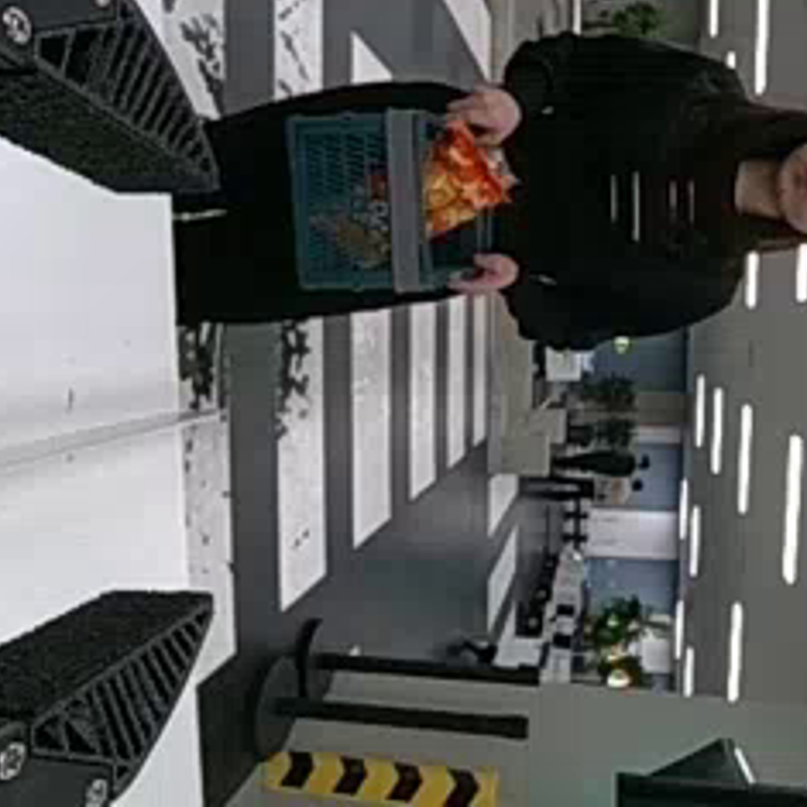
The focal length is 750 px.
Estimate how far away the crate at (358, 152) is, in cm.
86.0
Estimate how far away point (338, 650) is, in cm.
319.9
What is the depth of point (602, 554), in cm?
1467.9
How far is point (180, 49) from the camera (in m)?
1.930
